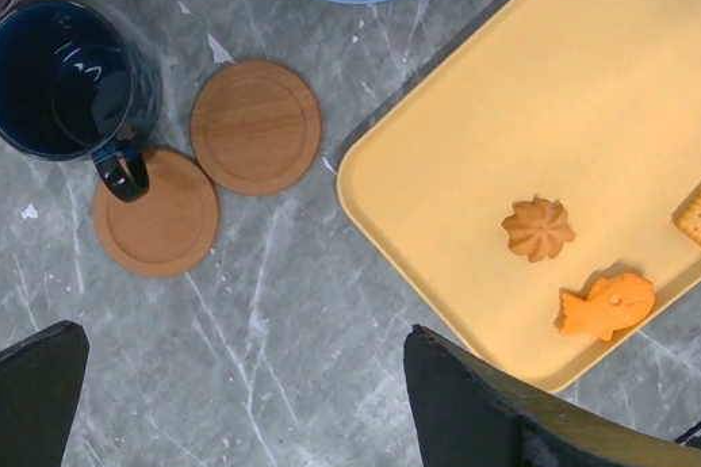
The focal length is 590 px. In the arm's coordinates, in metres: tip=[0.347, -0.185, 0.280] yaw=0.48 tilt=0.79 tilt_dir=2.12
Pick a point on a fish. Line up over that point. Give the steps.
Fish: at (615, 307)
Where the gripper would land: (285, 253)
Error right in the picture ≈ 0.220 m
Error up in the picture ≈ -0.031 m
Picture right, in the arm's axes = (cos(yaw), sin(yaw)) = (cos(0.48), sin(0.48)) = (0.887, 0.462)
Picture up, in the arm's axes = (-sin(yaw), cos(yaw)) = (-0.462, 0.887)
Move = error right × picture right + error up × picture up = 0.220 × (0.887, 0.462) + (-0.031) × (-0.462, 0.887) = (0.209, 0.074) m
New position = tip + move = (0.347, -0.185) + (0.209, 0.074) = (0.556, -0.111) m
Length of the move = √(0.209² + 0.074²) = 0.222 m
Lined up already (within 0.02 m)? 0.222 ≥ 0.02, so no
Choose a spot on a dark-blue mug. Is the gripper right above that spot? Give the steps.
Dark-blue mug: at (69, 81)
Where the gripper would land: (285, 253)
Error right in the picture ≈ -0.150 m
Error up in the picture ≈ 0.117 m
Picture right, in the arm's axes = (cos(yaw), sin(yaw)) = (cos(0.48), sin(0.48)) = (0.887, 0.462)
Picture up, in the arm's axes = (-sin(yaw), cos(yaw)) = (-0.462, 0.887)
Move = error right × picture right + error up × picture up = -0.150 × (0.887, 0.462) + 0.117 × (-0.462, 0.887) = (-0.187, 0.034) m
New position = tip + move = (0.347, -0.185) + (-0.187, 0.034) = (0.160, -0.151) m
Length of the move = √((-0.187)² + 0.034²) = 0.190 m
Lined up (within 0.02 m)? 0.190 ≥ 0.02, so no
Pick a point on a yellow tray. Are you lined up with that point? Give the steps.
Yellow tray: at (651, 71)
Where the gripper would land: (285, 253)
Error right in the picture ≈ 0.237 m
Error up in the picture ≈ 0.124 m
Picture right, in the arm's axes = (cos(yaw), sin(yaw)) = (cos(0.48), sin(0.48)) = (0.887, 0.462)
Picture up, in the arm's axes = (-sin(yaw), cos(yaw)) = (-0.462, 0.887)
Move = error right × picture right + error up × picture up = 0.237 × (0.887, 0.462) + 0.124 × (-0.462, 0.887) = (0.153, 0.219) m
New position = tip + move = (0.347, -0.185) + (0.153, 0.219) = (0.500, 0.034) m
Length of the move = √(0.153² + 0.219²) = 0.267 m
Lined up (within 0.02 m)? 0.267 ≥ 0.02, so no
